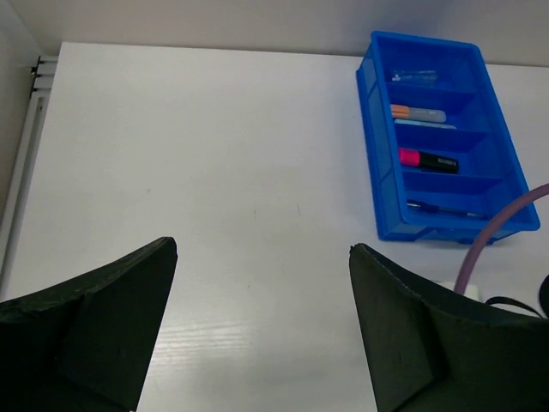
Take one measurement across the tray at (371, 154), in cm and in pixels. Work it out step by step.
Real span ≈ 21.0 cm
Edge pixels: (366, 145), (507, 126)
Apparent span = √((507 − 366)² + (145 − 126)²) = 142 px
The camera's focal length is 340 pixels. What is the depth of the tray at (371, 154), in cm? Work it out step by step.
Depth = focal length × real span / apparent span = 340 × 21.0 / 142 = 50.3 cm
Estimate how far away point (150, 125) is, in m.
0.52
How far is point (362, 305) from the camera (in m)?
0.12
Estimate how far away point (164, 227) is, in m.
0.46
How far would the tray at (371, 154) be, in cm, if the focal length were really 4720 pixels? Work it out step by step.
Depth = focal length × real span / apparent span = 4720 × 21.0 / 142 = 698.0 cm
